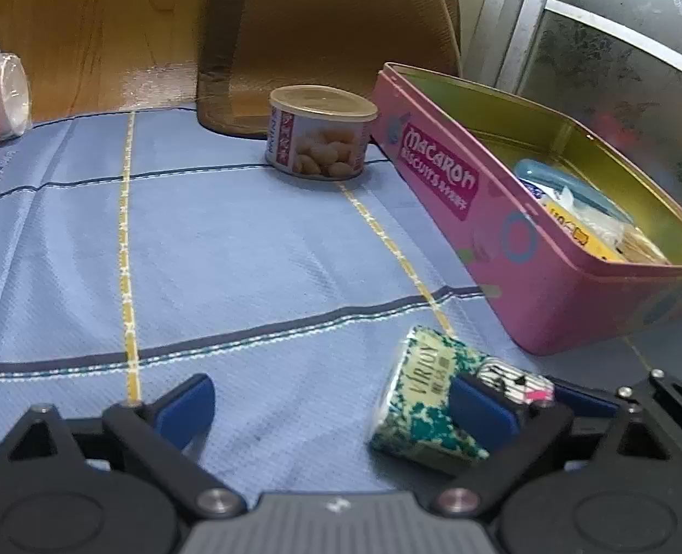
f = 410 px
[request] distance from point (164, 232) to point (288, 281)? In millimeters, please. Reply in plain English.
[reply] Just about 83mm.
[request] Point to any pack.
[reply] (429, 396)
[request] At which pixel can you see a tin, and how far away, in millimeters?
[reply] (443, 178), 281mm
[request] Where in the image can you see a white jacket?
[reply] I can't answer that: there isn't a white jacket in the photo.
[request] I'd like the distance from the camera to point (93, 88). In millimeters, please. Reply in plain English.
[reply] It's 382mm away.
